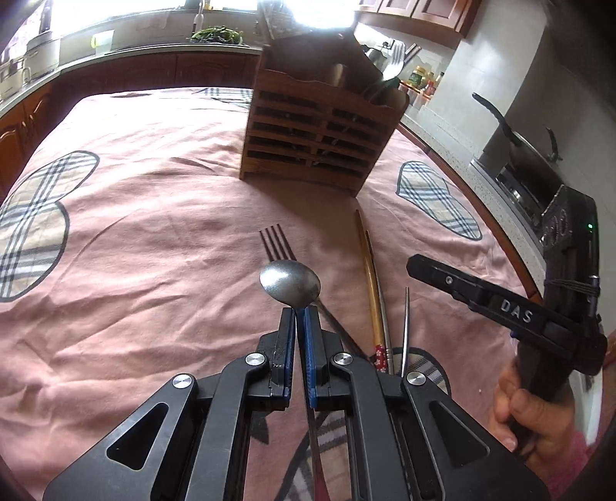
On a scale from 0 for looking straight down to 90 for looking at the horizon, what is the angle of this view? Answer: 43 degrees
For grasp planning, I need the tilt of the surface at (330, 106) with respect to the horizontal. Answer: 89 degrees
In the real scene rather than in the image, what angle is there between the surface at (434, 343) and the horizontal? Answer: 0 degrees
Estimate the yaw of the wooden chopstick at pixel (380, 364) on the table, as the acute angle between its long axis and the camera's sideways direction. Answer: 83 degrees
